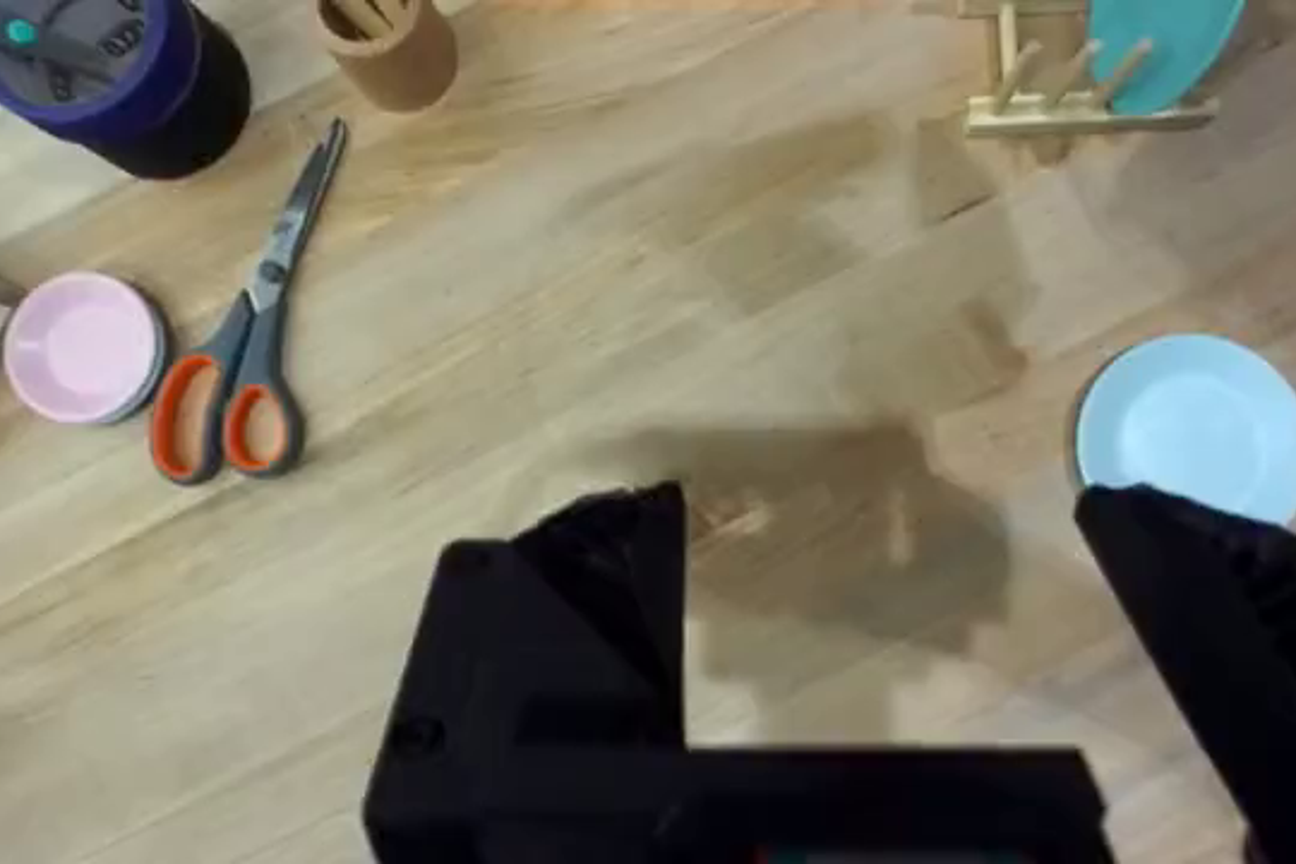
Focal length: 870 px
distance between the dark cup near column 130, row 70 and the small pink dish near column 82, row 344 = 14.7 centimeters.
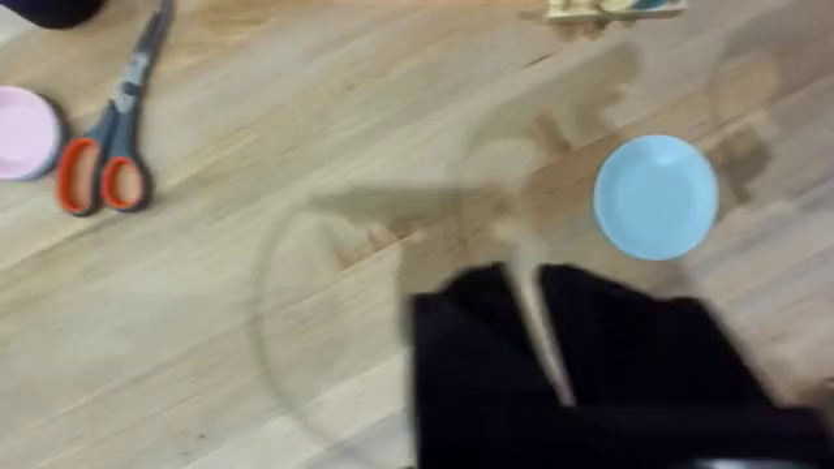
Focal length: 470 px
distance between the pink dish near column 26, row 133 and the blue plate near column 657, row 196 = 56.5 centimeters.
